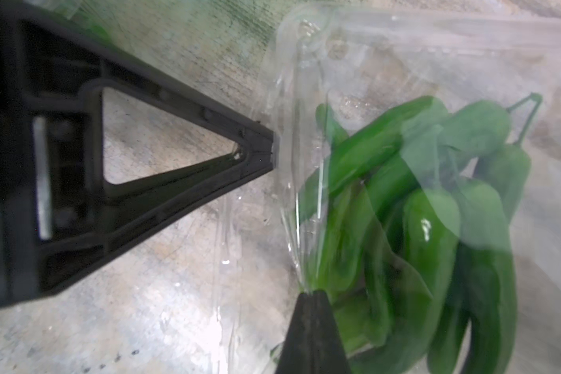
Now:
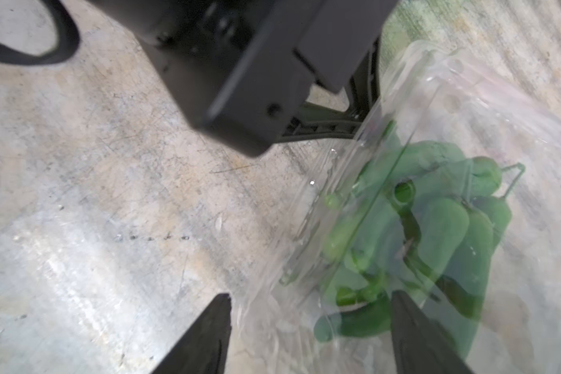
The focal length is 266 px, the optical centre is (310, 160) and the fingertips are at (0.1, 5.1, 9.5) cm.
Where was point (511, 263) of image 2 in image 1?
[545, 229]
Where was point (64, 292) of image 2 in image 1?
out of view
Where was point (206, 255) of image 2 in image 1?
[160, 363]
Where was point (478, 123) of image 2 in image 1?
[443, 69]
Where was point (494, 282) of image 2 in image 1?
[526, 266]
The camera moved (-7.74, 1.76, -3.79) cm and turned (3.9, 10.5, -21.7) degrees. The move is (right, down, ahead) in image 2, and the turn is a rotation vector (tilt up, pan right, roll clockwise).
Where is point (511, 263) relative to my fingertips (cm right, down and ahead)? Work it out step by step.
Same point in image 1: (545, 229)
Lens distortion: small
With the camera's turn undone = (545, 229) rotated by (-3.9, -10.5, 21.7) degrees = (436, 306)
Disparity in x = 436 - 511 = -75 px
Pixels from centre = 436 - 310 = 126 px
Depth = (focal length * move right - pixels from centre * move ahead) / disparity = (266 * (-7.74) - 126 * (-3.79)) / (-75) = (-2058.84 - (-477.54)) / (-75) = -1581.3 / (-75) = 21.1 cm
Right of the camera: about 16.1 cm
Down from the camera: about 7.6 cm
From the fingertips = (right, down, depth) - fingertips = (16.1, 7.6, 21.1) - (0.1, 5.1, 9.5) = (16.0, 2.5, 11.6) cm
If I closed now, would that point be between the fingertips? no
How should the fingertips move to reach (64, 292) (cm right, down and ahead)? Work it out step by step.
Same point in image 1: out of view, so can't triangulate
Depth by eye: about 13.5 cm
Right of the camera: about -12.5 cm
Down from the camera: about 6.3 cm
From the fingertips = (right, down, depth) - fingertips = (-12.5, 6.3, 13.5) - (0.1, 5.1, 9.5) = (-12.6, 1.2, 4.0) cm
If I closed now, would that point be between the fingertips? no
